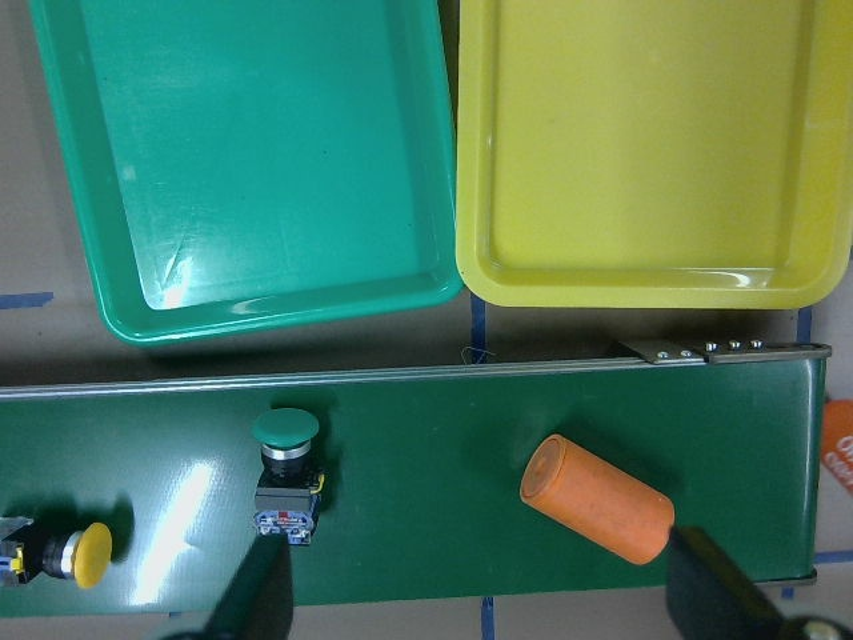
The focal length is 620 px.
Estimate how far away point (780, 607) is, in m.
0.489
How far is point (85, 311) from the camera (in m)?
0.438
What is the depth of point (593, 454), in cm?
38.0
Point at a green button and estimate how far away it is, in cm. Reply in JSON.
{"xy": [283, 427], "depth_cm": 37.0}
